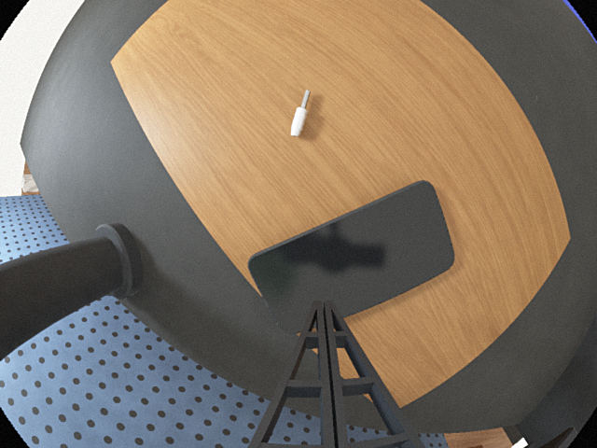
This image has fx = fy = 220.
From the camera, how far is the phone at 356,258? 15.2 cm
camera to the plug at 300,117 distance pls 14.7 cm
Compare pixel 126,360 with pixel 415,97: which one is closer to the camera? Pixel 415,97
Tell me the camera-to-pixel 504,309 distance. 14.4 cm
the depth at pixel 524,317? 14.0 cm
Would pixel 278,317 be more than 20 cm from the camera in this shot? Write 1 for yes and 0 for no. 0
